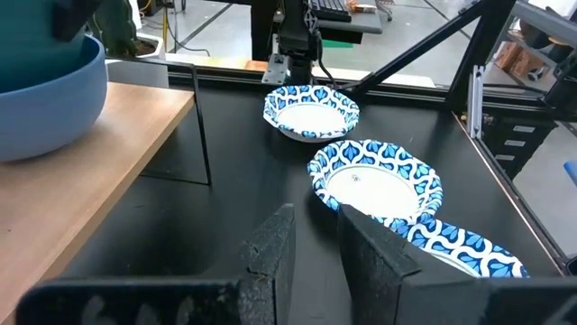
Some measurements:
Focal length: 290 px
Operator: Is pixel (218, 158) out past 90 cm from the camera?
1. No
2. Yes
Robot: 1.
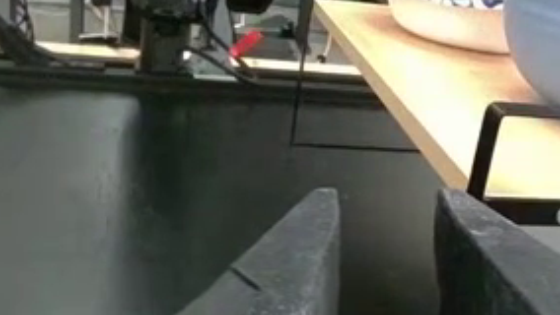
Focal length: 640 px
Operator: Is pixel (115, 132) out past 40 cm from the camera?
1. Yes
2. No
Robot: 1.
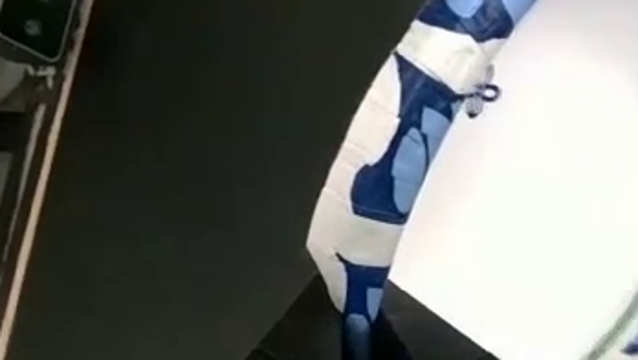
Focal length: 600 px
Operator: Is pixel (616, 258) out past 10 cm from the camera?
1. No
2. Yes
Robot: 2.
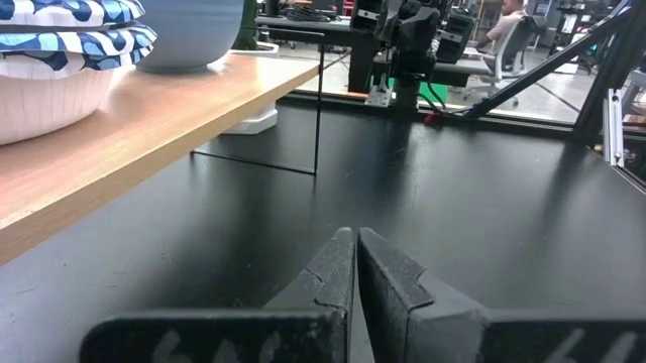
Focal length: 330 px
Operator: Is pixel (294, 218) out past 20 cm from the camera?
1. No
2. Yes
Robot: 2.
